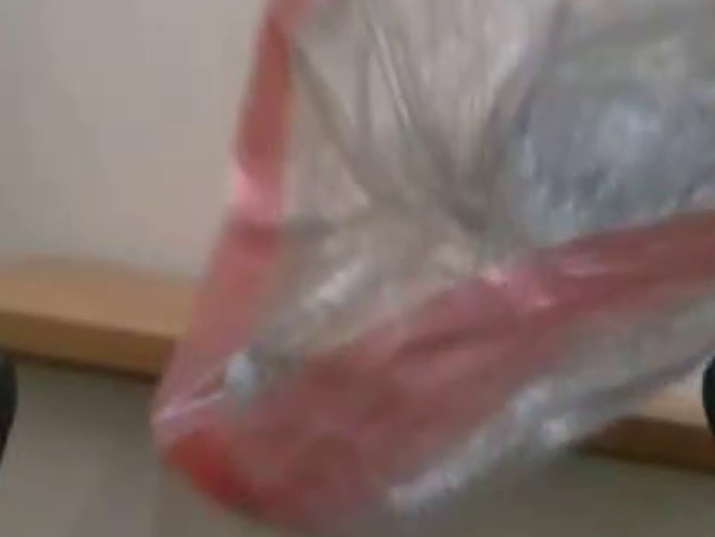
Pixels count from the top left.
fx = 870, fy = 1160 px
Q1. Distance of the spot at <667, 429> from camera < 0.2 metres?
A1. Nope

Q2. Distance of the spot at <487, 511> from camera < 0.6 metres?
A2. Yep

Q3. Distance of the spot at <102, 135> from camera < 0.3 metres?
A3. Nope

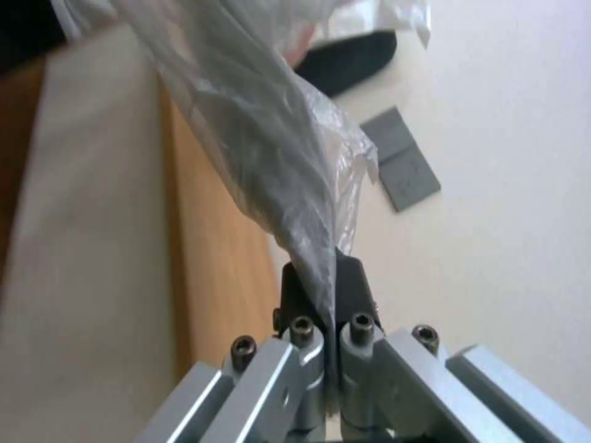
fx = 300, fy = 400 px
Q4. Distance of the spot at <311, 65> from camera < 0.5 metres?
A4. Nope

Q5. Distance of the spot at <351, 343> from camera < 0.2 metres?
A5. Yep

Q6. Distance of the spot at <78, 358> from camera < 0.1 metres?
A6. Nope

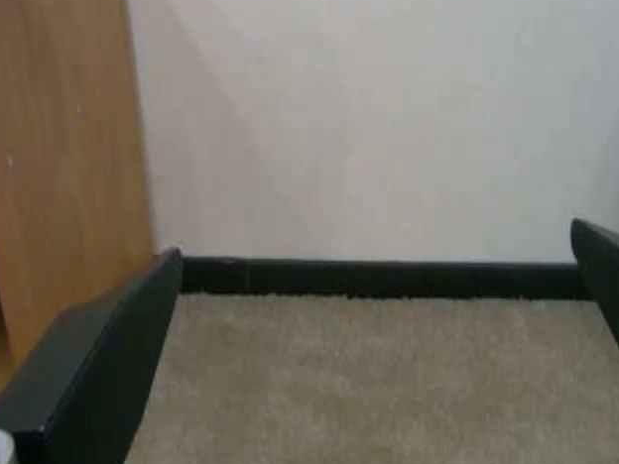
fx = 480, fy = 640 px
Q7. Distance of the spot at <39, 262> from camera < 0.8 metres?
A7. Yep

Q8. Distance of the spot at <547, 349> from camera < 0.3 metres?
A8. Nope

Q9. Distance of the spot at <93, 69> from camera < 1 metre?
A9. Yep

